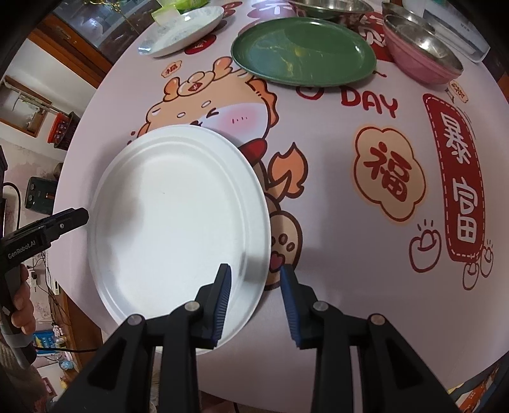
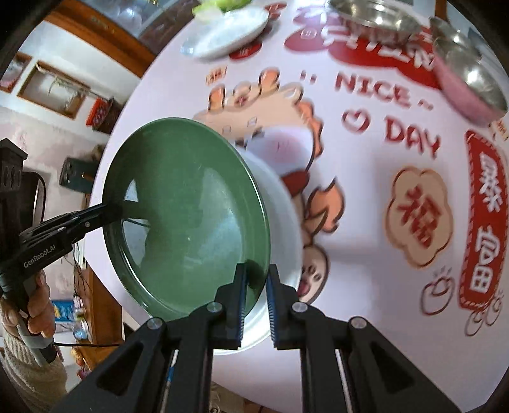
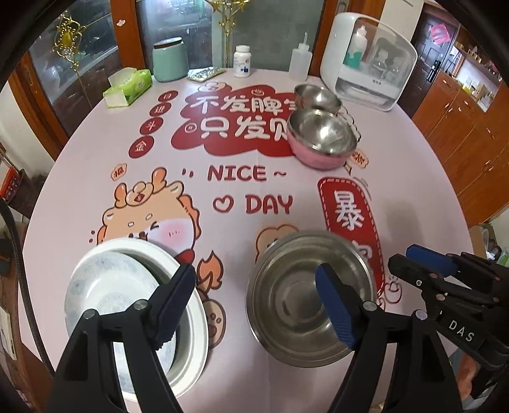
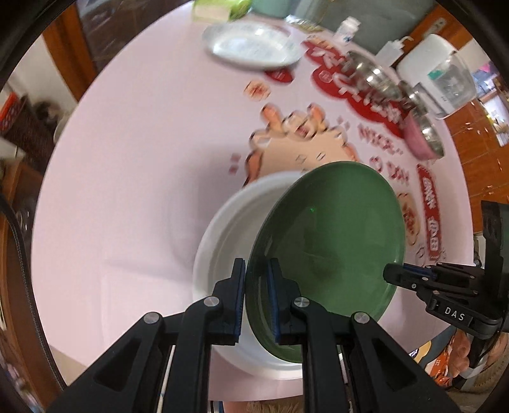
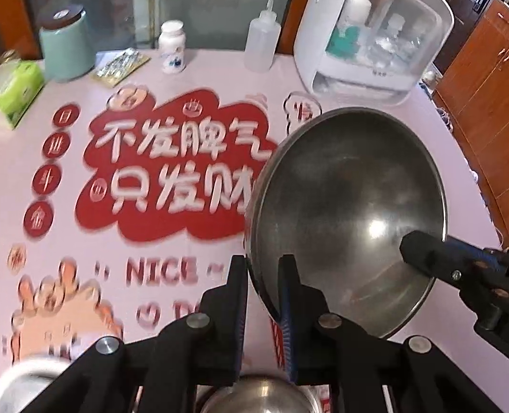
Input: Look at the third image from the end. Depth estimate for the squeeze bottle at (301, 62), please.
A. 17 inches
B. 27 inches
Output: A
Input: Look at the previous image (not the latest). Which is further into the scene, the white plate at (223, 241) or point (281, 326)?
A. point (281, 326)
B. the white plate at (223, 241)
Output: B
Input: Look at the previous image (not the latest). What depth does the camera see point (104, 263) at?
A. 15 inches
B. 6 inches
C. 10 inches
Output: B
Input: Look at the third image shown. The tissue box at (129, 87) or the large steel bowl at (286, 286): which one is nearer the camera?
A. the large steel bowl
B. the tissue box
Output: A
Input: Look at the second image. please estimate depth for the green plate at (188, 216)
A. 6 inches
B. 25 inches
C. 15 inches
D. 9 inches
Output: A
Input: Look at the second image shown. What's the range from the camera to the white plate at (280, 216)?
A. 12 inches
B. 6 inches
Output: B
